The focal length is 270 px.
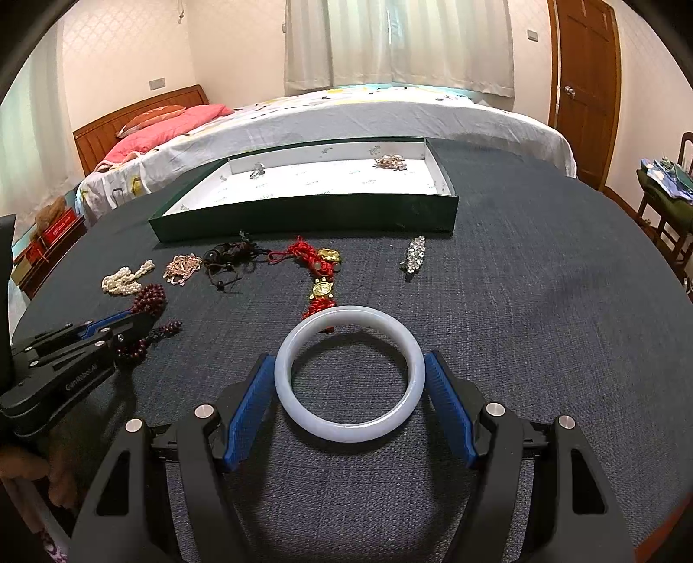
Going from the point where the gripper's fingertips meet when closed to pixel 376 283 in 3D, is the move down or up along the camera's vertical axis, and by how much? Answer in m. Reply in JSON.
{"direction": "up", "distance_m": 0.041}

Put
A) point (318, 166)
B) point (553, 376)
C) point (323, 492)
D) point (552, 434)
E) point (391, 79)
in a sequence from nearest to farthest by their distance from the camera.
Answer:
point (552, 434), point (323, 492), point (553, 376), point (318, 166), point (391, 79)

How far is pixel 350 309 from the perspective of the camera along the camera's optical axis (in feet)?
0.440

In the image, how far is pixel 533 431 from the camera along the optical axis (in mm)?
64

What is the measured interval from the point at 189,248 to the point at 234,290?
0.108 m

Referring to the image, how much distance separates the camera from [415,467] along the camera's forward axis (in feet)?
0.314

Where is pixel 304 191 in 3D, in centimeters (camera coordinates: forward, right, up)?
(30.0, -5.4, 11.9)

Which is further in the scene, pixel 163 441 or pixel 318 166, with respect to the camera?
pixel 318 166

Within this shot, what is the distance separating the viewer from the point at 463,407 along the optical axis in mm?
76

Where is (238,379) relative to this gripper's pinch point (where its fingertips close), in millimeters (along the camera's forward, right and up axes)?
(7, -64, -14)

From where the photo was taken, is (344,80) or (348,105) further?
(344,80)

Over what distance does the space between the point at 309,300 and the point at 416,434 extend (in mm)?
108

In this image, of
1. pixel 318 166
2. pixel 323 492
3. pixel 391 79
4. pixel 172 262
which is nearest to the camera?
pixel 323 492

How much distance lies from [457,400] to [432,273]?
11.5cm

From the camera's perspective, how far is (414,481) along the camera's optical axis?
0.091 metres

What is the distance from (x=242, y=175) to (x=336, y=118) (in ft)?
0.962

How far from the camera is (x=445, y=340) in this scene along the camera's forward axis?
0.465 feet

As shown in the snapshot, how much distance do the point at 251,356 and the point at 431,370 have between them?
10.1 centimetres

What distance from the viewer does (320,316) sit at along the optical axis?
13.2 cm

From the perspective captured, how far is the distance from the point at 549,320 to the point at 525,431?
0.108 metres

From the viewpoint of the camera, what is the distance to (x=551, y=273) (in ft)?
0.554

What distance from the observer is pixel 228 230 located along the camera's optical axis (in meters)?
0.242

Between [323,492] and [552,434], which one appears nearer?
[552,434]

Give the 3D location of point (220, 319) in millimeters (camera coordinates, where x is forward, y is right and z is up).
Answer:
(170, -91, -20)

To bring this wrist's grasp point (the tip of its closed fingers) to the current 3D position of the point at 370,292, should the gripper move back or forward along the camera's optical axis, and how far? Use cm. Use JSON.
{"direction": "forward", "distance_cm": 4.5}

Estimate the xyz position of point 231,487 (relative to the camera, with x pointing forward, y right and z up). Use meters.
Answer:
(0.091, -0.057, -0.094)

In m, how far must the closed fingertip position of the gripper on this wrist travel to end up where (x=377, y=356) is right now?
0.018
